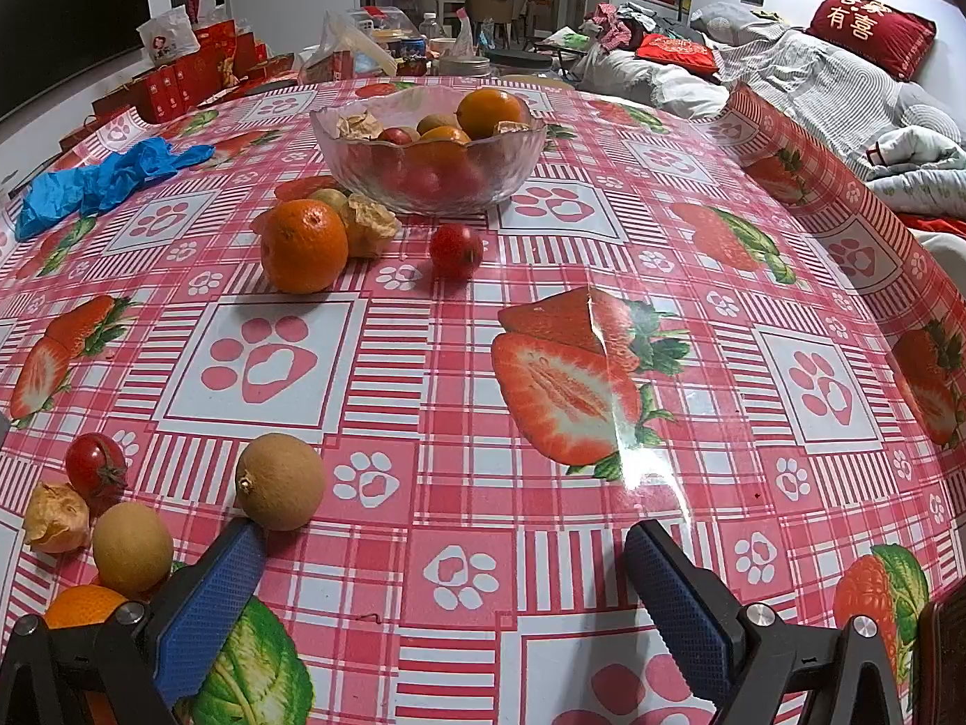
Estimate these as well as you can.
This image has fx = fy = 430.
Looking at the small red tomato located at <456, 244>, how wide is it, in millimetres?
22 millimetres
Nearer to camera: the small red tomato located at <456, 244>, or the tan husked fruit located at <278, 480>?
The tan husked fruit
